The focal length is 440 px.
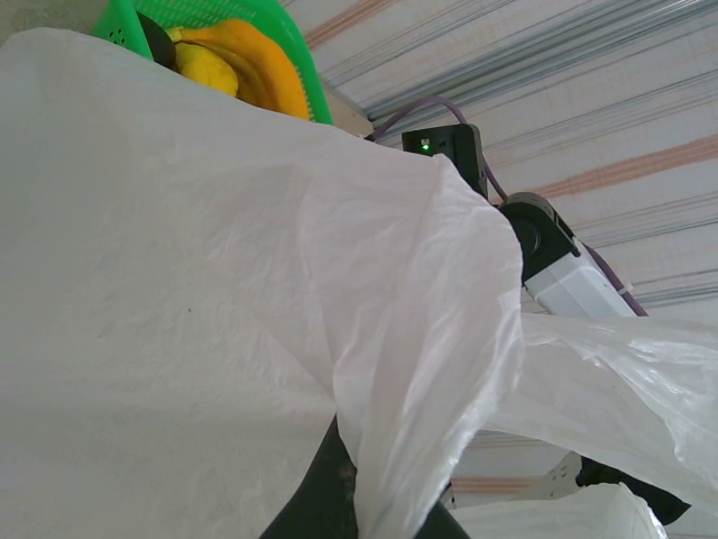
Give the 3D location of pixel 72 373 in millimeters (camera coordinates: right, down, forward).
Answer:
(-110, 41, 168)

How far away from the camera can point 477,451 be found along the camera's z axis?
85.0 cm

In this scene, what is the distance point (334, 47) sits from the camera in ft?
2.366

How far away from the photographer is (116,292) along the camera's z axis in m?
0.178

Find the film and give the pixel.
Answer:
[224, 292]

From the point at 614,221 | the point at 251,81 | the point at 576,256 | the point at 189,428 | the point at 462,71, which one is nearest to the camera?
the point at 189,428

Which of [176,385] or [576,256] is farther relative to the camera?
[576,256]

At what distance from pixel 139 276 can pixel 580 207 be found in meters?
0.787

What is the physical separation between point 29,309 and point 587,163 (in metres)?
0.841

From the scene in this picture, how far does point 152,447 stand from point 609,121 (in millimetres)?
859

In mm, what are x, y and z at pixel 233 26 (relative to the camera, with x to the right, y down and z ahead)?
(-115, -230, 415)

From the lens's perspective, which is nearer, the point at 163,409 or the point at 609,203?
the point at 163,409

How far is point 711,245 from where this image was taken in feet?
2.264

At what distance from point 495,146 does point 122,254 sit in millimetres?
803

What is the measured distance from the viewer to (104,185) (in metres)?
0.181

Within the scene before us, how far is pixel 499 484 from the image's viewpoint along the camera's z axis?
0.830 m

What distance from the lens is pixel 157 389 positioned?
0.170m

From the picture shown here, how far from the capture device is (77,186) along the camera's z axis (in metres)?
0.183
